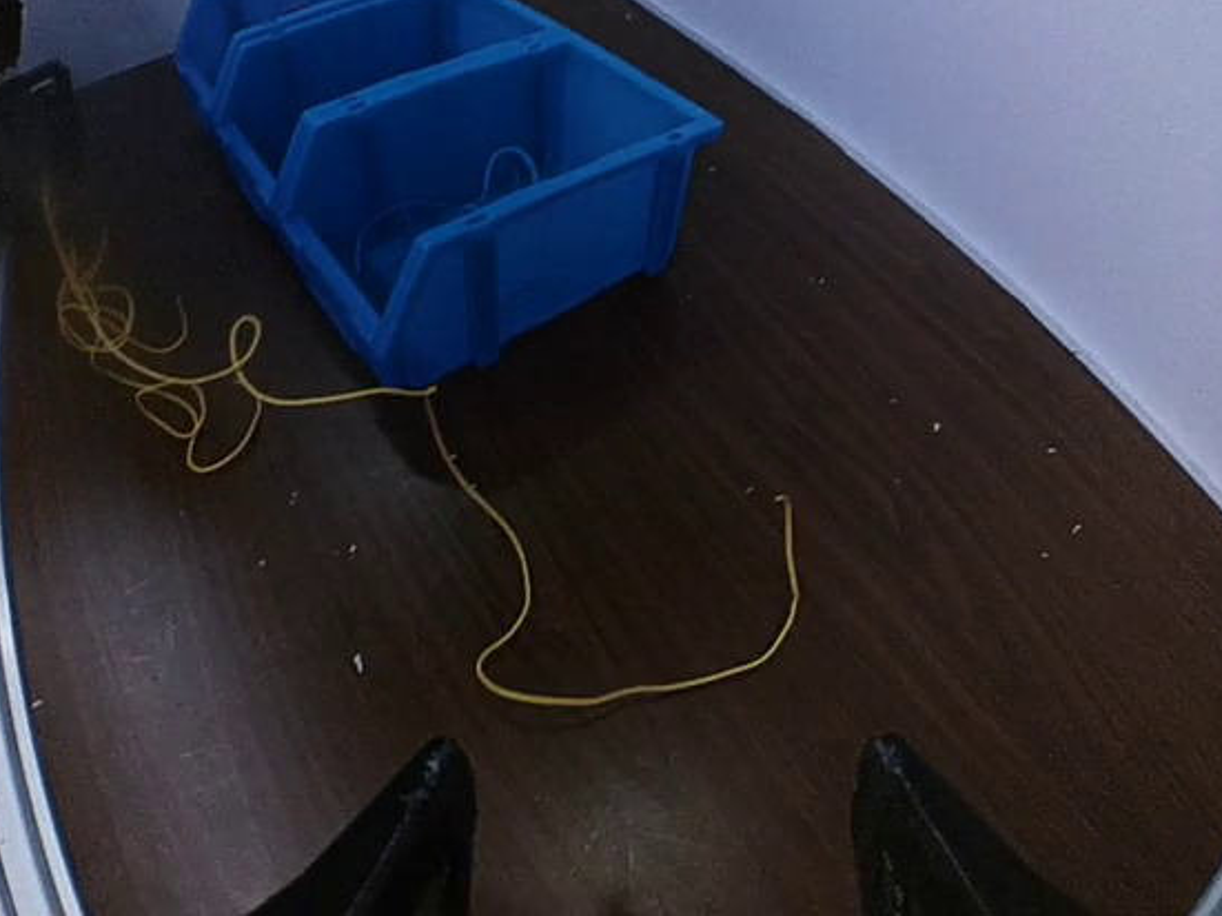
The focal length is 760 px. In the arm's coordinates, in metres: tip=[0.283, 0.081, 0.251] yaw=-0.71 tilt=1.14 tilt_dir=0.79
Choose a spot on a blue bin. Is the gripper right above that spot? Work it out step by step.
Blue bin: pixel (435, 256)
Spot straight below the gripper: (579, 879)
Offset right in the picture ≈ -0.086 m
Offset up in the picture ≈ 0.254 m
Picture right, in the arm's axes = (cos(yaw), sin(yaw)) = (cos(-0.71), sin(-0.71)) = (0.758, -0.652)
Picture up, in the arm's axes = (-sin(yaw), cos(yaw)) = (0.652, 0.758)
Move = offset right × picture right + offset up × picture up = -0.086 × (0.758, -0.652) + 0.254 × (0.652, 0.758) = (0.100, 0.249) m
Goal = tip + move = (0.283, 0.081) + (0.100, 0.249) = (0.383, 0.330) m
Distance to move = √(0.100² + 0.249²) = 0.268 m
Lined up (within 0.02 m)? 0.268 ≥ 0.02, so no
